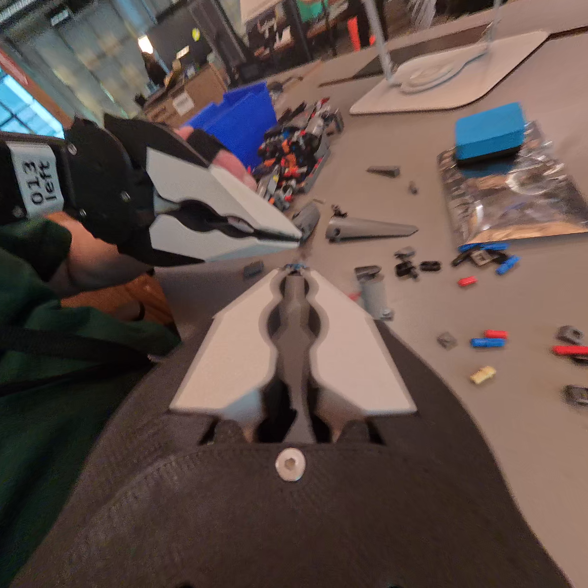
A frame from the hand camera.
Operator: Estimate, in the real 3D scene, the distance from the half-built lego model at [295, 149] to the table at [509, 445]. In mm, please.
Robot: 398
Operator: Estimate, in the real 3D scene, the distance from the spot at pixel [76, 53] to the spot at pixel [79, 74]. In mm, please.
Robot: 305
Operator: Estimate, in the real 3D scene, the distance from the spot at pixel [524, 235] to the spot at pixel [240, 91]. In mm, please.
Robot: 570
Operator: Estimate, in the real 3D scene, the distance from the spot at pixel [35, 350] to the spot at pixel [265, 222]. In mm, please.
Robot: 200
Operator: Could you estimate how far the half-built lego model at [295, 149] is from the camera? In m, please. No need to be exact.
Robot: 0.37
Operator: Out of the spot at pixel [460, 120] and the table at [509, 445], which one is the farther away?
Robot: spot at pixel [460, 120]
